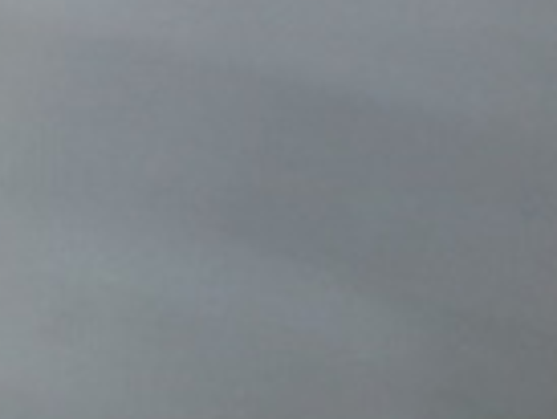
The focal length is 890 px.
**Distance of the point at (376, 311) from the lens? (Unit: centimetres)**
14.8

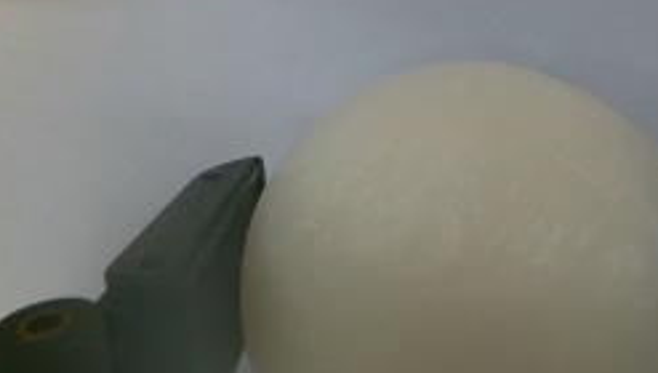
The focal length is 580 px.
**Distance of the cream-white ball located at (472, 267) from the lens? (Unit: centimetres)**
6.9

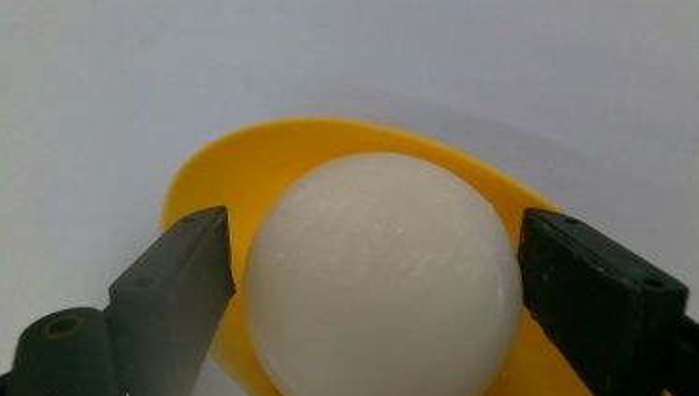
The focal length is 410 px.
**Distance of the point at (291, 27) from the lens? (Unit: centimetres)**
18.7

